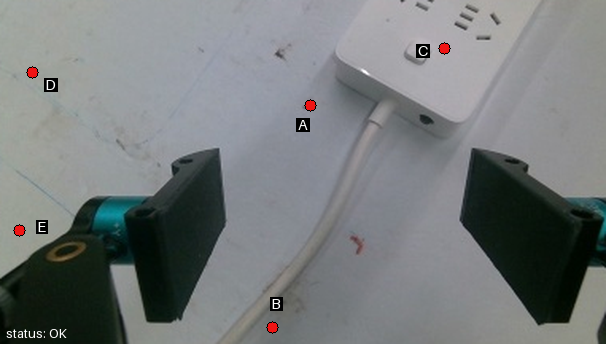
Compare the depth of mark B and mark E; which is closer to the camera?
mark B
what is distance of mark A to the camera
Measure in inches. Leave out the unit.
8.9
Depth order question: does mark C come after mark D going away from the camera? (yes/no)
No
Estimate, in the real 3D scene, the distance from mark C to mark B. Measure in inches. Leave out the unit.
7.4
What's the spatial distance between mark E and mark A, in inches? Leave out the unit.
8.5
